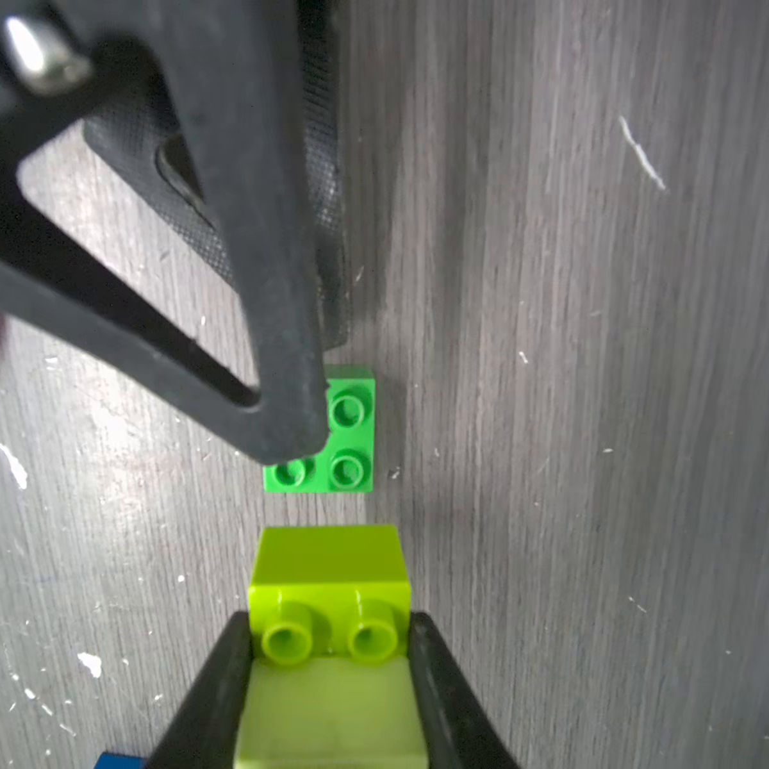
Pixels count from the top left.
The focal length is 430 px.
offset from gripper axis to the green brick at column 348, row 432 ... Left by 1 millimeter; up by 24 millimeters.
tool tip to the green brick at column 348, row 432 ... 46 millimeters.
